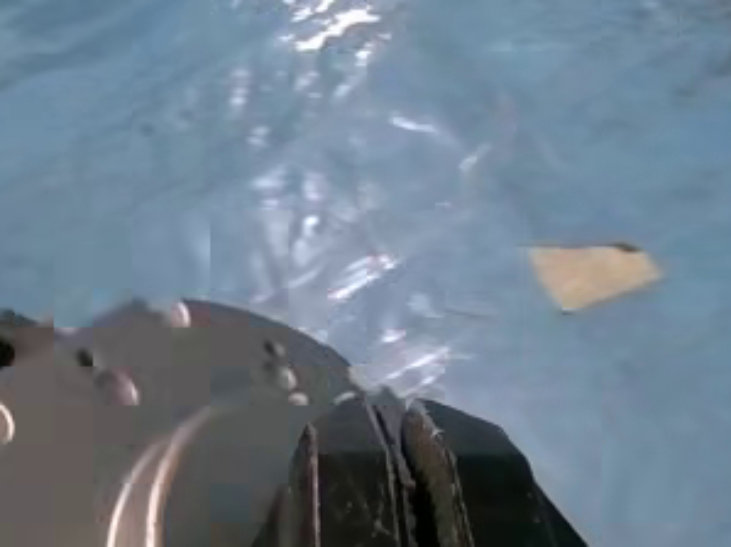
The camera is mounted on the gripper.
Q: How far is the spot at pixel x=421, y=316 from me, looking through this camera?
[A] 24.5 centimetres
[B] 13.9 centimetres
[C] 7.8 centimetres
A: [A] 24.5 centimetres
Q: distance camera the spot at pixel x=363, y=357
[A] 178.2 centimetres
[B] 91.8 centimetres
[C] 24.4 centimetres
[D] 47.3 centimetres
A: [C] 24.4 centimetres
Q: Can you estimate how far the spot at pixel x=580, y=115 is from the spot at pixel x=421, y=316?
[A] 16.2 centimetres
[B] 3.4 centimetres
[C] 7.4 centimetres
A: [C] 7.4 centimetres
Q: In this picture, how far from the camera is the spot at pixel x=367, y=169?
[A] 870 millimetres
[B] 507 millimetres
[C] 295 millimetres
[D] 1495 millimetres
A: [C] 295 millimetres
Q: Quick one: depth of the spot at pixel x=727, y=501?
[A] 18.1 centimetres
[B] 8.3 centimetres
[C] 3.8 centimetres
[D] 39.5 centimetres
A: [A] 18.1 centimetres
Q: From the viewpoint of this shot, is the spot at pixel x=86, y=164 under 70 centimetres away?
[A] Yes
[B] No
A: [A] Yes
